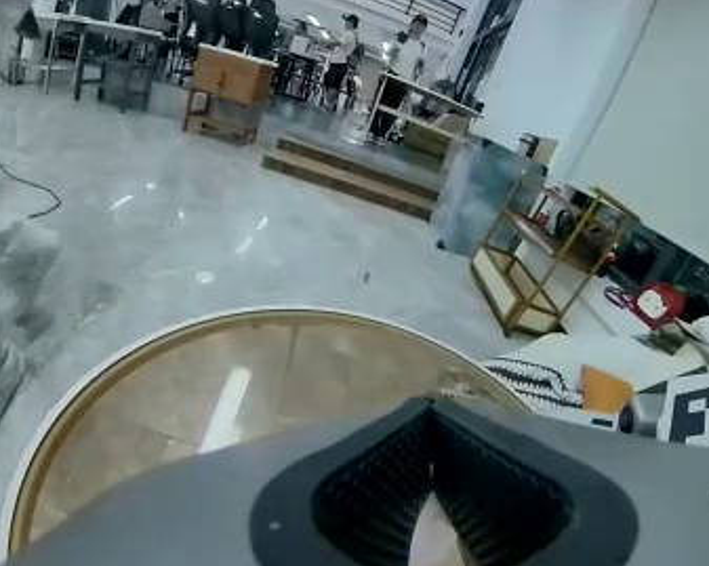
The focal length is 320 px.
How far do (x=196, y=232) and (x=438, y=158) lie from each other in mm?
3358

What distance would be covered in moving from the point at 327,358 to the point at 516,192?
183.3 cm

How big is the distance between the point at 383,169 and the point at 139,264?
2163mm

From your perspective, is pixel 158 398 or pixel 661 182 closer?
pixel 158 398

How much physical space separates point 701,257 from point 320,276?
1679 mm

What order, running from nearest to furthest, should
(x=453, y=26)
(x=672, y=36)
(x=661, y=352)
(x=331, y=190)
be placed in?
(x=661, y=352)
(x=672, y=36)
(x=331, y=190)
(x=453, y=26)

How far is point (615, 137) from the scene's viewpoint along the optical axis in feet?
4.50

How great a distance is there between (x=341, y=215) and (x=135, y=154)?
143.6cm

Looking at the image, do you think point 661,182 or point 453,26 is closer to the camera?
point 661,182

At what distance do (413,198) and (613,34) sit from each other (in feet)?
6.44

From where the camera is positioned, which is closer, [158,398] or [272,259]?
[158,398]

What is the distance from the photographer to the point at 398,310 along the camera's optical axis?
1.36 metres

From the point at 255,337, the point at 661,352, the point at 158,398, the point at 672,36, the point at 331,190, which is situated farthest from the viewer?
the point at 331,190

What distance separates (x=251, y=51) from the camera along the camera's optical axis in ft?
9.67

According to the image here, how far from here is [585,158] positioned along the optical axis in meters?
1.60

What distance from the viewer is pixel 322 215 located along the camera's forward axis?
1963 millimetres

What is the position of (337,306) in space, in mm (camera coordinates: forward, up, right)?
(1262, -91, -67)

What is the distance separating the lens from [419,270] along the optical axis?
1.74 m

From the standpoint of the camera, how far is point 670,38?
0.93 meters

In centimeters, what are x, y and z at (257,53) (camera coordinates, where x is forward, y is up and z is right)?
(296.8, 243.7, -116.2)

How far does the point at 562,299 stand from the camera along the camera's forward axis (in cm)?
147.2

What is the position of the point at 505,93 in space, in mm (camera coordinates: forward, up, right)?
(2650, 1946, 1500)

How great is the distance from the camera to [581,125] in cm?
155.0
